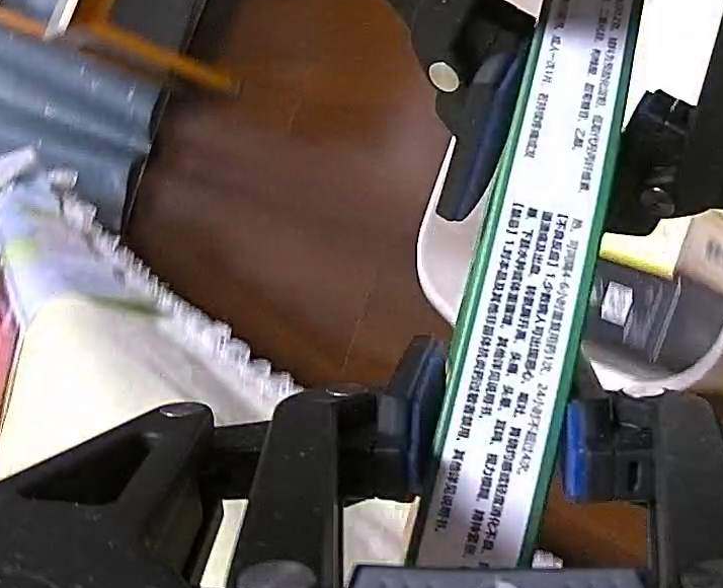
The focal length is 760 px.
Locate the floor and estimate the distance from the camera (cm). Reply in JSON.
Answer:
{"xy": [339, 150], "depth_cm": 118.1}

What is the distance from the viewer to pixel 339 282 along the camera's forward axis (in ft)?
3.611

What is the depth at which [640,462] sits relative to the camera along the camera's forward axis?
10.5 centimetres

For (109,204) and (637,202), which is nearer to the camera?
(637,202)

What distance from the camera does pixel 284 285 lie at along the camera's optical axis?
1.235 metres

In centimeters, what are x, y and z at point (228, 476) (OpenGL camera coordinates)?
(-2.0, -2.7, -10.8)

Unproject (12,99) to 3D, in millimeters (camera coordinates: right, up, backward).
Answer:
(-885, 439, -1701)

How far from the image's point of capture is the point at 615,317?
38.7cm

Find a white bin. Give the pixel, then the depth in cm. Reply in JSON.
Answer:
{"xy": [714, 363], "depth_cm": 29.5}

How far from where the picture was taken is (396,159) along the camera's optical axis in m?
1.049

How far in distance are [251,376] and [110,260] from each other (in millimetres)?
591

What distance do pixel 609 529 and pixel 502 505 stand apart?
582 millimetres

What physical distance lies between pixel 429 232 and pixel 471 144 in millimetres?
340

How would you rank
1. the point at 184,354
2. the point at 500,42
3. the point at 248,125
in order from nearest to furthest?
the point at 500,42, the point at 184,354, the point at 248,125

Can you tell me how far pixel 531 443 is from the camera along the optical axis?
0.119 meters

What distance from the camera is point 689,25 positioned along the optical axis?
47.9 centimetres

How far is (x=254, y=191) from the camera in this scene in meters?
1.401

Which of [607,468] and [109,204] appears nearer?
[607,468]

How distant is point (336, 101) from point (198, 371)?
576 mm
